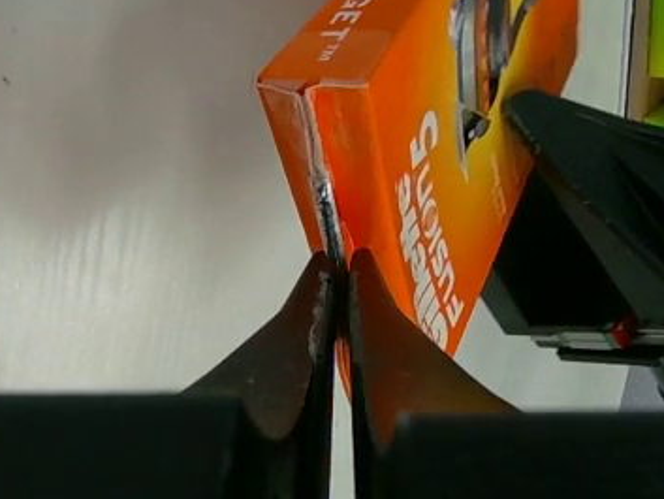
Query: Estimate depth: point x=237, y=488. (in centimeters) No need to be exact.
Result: ~4 centimetres
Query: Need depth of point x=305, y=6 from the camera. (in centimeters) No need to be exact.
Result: ~26 centimetres
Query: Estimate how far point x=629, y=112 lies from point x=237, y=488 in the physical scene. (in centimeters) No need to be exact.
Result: ~56 centimetres
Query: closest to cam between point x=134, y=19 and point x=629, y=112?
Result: point x=134, y=19
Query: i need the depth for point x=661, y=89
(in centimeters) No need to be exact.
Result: ~54 centimetres
